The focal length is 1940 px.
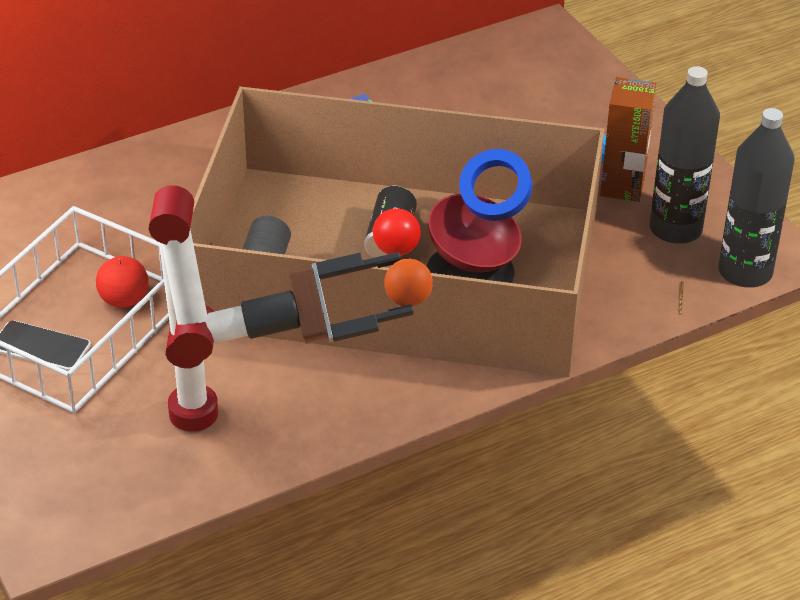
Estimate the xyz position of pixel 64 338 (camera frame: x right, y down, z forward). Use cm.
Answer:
(-51.4, 5.9, 297.7)

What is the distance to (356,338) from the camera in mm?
2963

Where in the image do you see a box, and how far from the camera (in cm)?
(627, 139), 316.3 cm

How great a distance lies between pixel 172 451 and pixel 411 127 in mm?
706

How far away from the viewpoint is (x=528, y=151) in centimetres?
316.3

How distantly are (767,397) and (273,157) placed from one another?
45.44 inches

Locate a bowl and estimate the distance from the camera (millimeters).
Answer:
(472, 236), 3134 millimeters

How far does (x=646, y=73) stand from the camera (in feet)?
15.035

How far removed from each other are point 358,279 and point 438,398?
0.705ft

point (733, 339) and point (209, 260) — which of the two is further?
point (733, 339)

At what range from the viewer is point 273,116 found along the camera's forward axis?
10.526 ft

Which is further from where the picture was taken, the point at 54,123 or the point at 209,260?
the point at 54,123

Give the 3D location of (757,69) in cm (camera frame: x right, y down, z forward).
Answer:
(84.6, -54.5, 459.9)

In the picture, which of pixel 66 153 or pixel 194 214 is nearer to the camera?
pixel 194 214

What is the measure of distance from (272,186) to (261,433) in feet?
1.858

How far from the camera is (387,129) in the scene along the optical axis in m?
3.184

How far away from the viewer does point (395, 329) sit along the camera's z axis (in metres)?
2.935

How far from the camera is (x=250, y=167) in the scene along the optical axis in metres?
3.291

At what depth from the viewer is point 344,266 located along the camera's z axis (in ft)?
8.780
